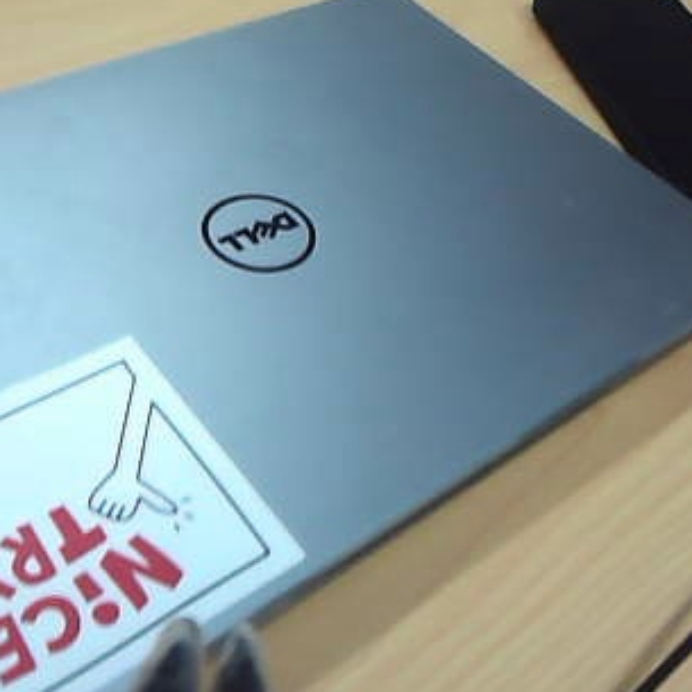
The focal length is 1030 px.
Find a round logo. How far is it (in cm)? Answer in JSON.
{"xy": [255, 232], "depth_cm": 35.9}
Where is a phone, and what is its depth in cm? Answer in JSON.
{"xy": [684, 112], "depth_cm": 47.1}
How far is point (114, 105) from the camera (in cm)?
40.0
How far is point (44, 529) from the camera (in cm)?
26.6
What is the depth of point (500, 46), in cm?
51.4
